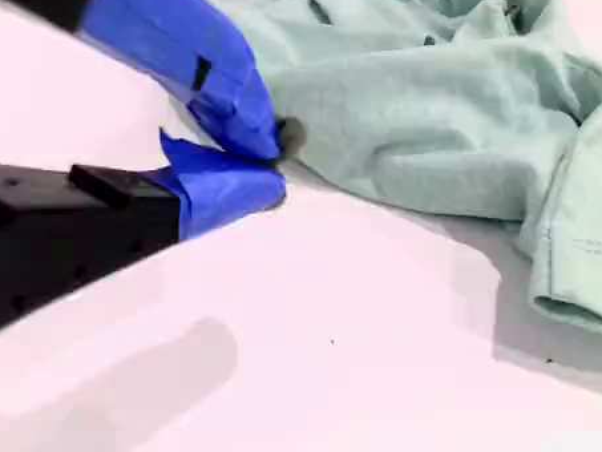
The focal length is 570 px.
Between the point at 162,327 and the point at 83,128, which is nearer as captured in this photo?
the point at 162,327

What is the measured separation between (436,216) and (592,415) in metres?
0.070

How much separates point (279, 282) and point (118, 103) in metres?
0.112

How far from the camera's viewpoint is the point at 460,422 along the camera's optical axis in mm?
129

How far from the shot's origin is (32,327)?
150 mm

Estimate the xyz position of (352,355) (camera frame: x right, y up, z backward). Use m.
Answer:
(0.013, -0.034, -0.141)

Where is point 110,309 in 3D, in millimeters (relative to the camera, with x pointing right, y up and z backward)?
(-48, -23, -153)

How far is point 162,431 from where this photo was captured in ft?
0.426

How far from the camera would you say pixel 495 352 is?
14.0 cm

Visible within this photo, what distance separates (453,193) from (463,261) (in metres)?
0.023

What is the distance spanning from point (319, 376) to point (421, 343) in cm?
2.7

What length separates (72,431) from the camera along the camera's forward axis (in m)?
0.131

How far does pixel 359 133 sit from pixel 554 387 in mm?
94

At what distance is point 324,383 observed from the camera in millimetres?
136

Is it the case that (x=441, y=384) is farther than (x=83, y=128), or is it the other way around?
(x=83, y=128)

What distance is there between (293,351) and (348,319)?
0.017 m

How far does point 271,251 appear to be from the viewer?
16.5 centimetres

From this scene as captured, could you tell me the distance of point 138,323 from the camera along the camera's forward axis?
0.492 feet

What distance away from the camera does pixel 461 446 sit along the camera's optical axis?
4.93 inches

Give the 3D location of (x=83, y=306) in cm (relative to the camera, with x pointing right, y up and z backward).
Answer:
(-5.5, -2.2, -15.4)
